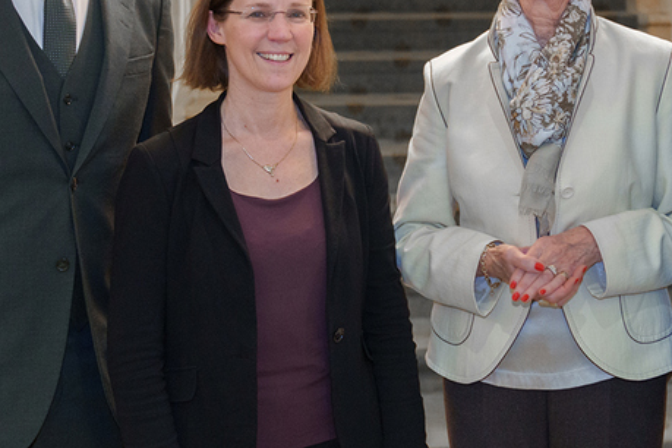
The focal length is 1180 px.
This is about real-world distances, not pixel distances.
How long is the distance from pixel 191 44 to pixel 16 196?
0.35m

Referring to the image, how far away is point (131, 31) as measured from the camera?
1933 mm

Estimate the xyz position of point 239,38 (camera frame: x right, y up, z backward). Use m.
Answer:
(-0.14, 0.27, -1.73)

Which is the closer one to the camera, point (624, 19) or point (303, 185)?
point (303, 185)

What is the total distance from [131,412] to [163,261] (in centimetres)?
22

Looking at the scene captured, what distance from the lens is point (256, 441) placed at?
5.69ft

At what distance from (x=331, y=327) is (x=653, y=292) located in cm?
56

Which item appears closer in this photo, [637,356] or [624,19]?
[637,356]

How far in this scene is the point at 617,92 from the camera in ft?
6.16

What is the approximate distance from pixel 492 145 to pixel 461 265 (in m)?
0.21

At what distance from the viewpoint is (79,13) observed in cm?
190

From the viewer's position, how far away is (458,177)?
1.94 m

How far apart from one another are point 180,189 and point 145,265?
120mm

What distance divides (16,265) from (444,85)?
0.74 meters

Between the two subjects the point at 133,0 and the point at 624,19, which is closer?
the point at 133,0

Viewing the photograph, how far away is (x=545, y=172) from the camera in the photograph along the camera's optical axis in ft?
6.16

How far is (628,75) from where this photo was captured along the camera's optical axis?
74.2 inches

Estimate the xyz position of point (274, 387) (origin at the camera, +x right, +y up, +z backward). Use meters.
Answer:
(-0.09, -0.24, -1.75)

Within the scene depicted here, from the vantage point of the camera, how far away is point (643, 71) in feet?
6.20

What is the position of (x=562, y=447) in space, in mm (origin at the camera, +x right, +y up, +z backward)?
(364, -358, -1883)

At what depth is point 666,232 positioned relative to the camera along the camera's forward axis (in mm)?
1859
